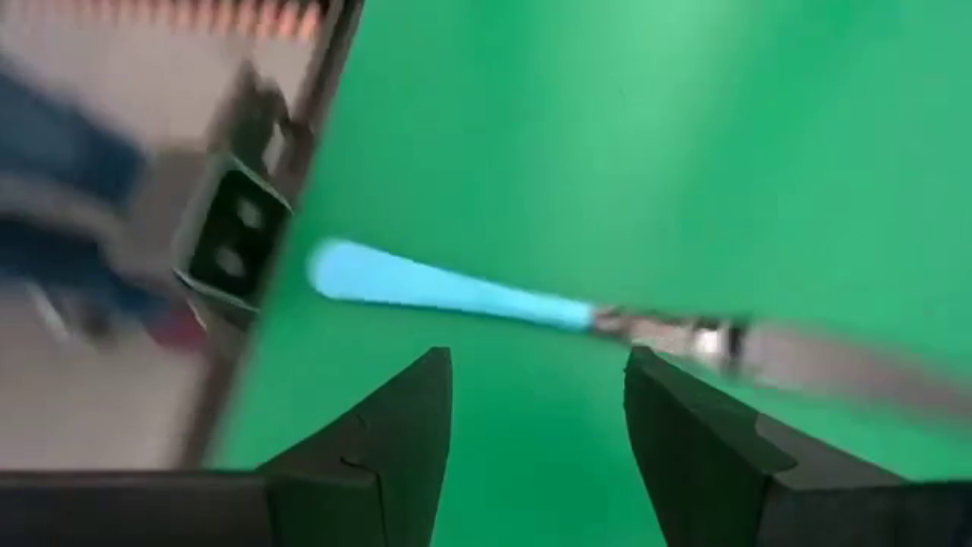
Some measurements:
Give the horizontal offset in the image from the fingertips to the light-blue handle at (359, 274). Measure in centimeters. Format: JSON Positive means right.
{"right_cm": -6.0}
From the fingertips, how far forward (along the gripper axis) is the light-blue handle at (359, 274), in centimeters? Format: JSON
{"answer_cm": 7.9}
